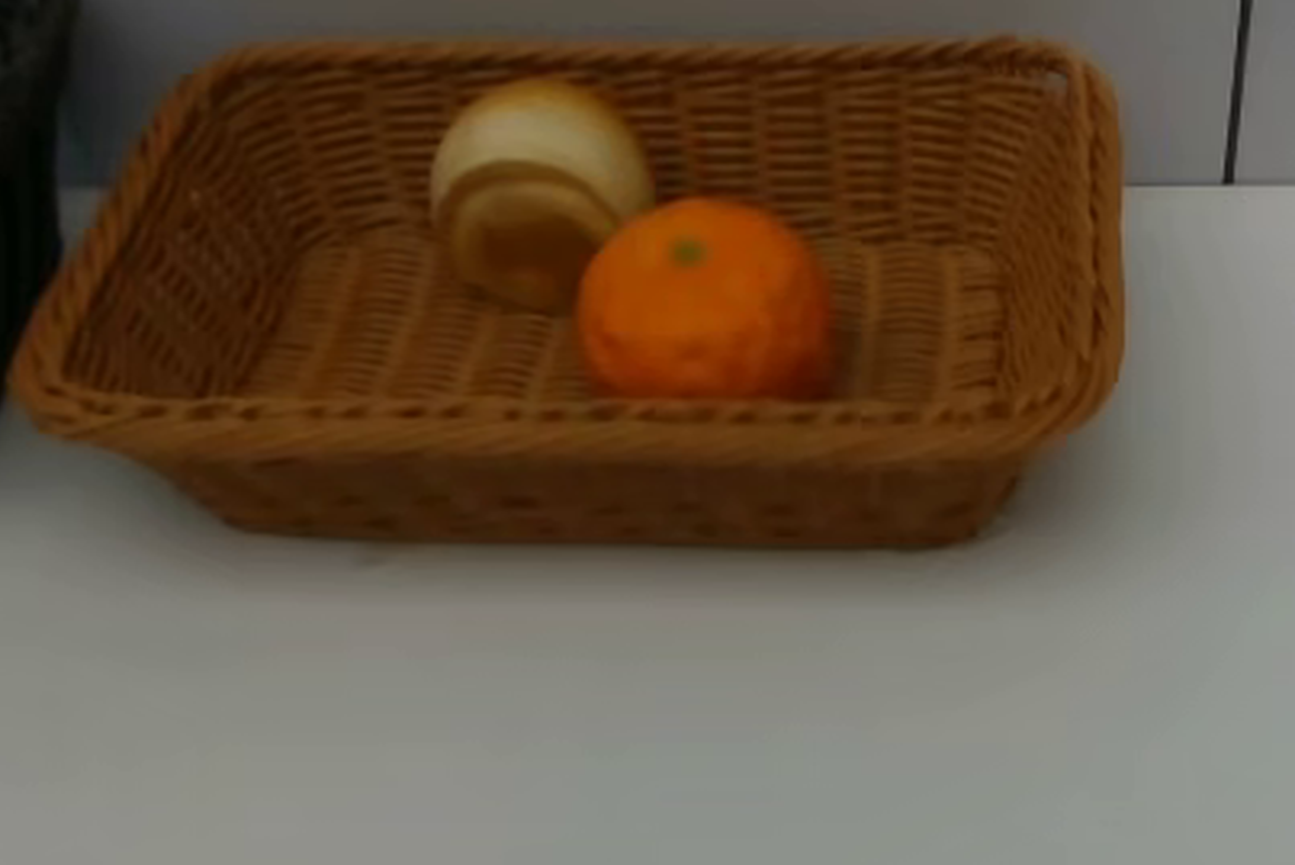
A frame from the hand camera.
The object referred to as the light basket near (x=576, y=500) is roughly 29.2 centimetres long.
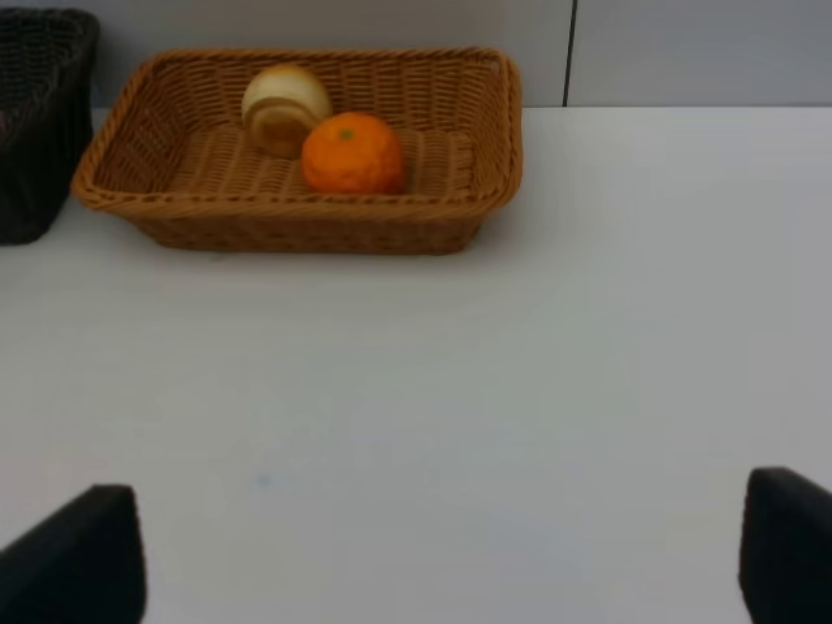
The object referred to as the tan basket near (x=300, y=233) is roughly 29.1 centimetres long.
